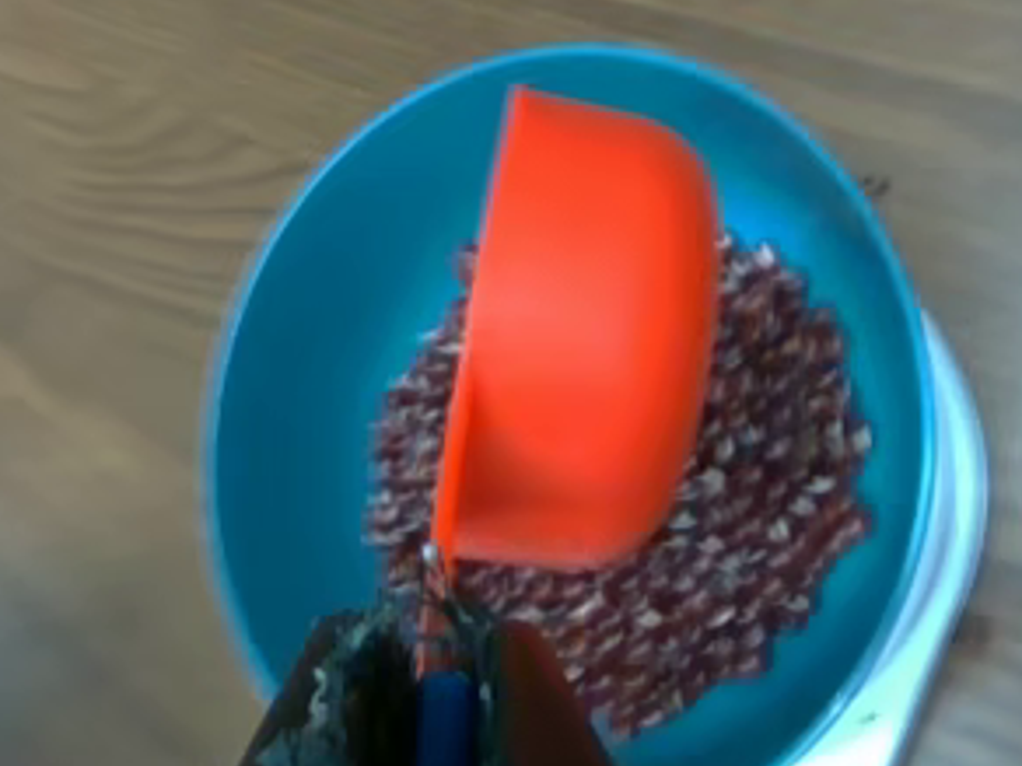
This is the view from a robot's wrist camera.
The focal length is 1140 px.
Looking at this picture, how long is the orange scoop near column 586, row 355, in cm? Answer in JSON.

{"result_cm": 5.6}

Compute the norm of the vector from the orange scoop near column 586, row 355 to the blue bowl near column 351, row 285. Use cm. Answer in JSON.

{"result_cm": 17.7}

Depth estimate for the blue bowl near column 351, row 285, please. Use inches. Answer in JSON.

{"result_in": 11.8}

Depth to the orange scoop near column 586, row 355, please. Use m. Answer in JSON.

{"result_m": 0.128}

